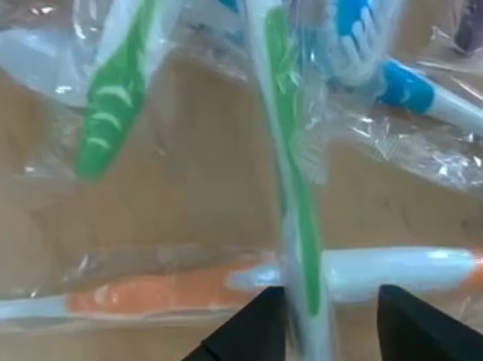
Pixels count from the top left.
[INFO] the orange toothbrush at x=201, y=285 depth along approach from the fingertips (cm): 0.9
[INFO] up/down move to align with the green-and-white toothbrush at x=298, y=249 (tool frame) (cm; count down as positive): -1.4
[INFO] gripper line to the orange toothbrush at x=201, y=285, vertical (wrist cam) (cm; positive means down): -0.2
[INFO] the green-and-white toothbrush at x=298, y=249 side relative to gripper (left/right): left
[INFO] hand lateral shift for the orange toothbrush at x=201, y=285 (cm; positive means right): -3.5
